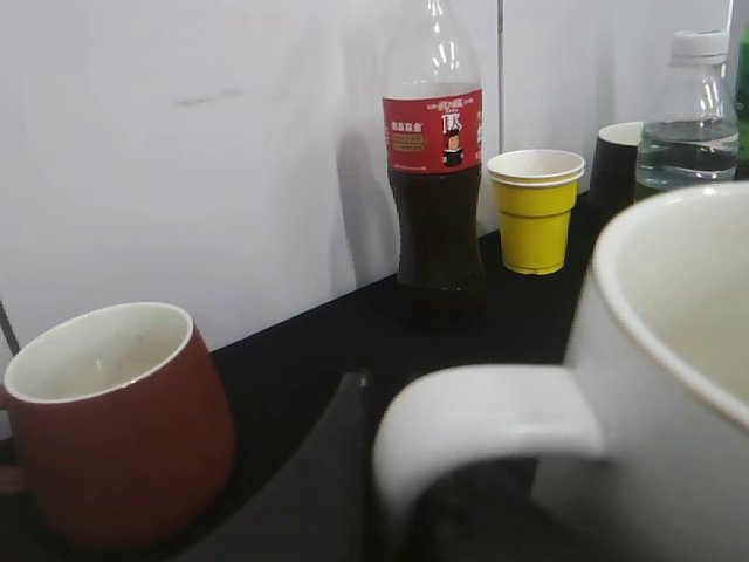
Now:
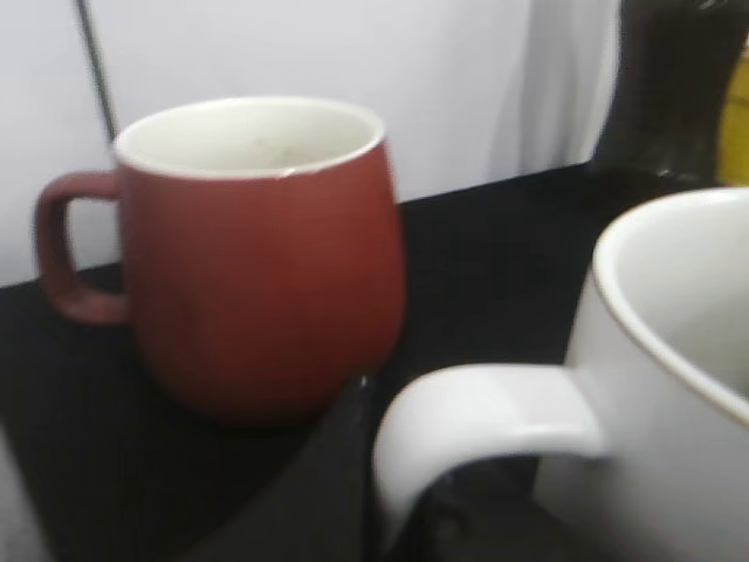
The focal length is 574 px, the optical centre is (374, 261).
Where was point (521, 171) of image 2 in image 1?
[359, 284]
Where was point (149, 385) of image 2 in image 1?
[51, 532]
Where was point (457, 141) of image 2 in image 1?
[299, 272]
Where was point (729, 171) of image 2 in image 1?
[515, 260]
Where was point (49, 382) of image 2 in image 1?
out of view
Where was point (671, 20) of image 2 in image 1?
[419, 186]
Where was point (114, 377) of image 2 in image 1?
[25, 529]
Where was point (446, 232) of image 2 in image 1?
[292, 352]
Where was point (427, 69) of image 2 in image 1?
[262, 228]
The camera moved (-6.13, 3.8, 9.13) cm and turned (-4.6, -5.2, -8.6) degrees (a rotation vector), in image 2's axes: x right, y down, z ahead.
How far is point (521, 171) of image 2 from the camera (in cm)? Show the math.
Same point in image 1: (359, 284)
Lens distortion: small
With the camera's turn undone = (359, 284) rotated by (4.6, 5.2, 8.6) degrees = (411, 239)
Disparity in x = 411 − 521 = -110 px
Pixels from centre = 411 − 374 = 37 px
Depth = (focal length × move right − pixels from centre × move ahead) / disparity = (574 × (-6.13) − 37 × 9.13) / (-110) = (-3518.62 − 337.81) / (-110) = -3856.43 / (-110) = 35.1 cm
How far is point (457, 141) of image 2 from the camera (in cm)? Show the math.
Same point in image 1: (299, 272)
Lens distortion: small
With the camera's turn undone = (299, 272) rotated by (4.6, 5.2, 8.6) degrees = (354, 219)
Disparity in x = 354 − 457 = -103 px
Pixels from centre = 354 − 374 = -20 px
Depth = (focal length × move right − pixels from centre × move ahead) / disparity = (574 × (-6.13) − (-20) × 9.13) / (-103) = (-3518.62 − (-182.6)) / (-103) = -3336.02 / (-103) = 32.4 cm
